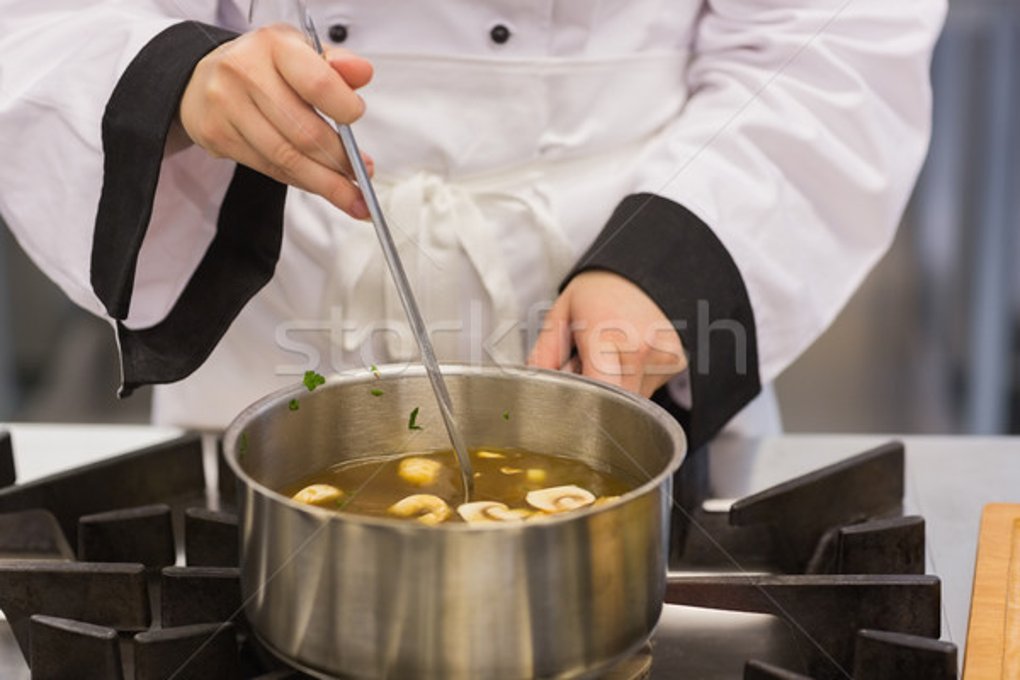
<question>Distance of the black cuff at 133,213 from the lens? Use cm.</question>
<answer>97.9cm, roughly.</answer>
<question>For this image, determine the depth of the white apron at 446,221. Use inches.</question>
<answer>Roughly 45.4in.</answer>
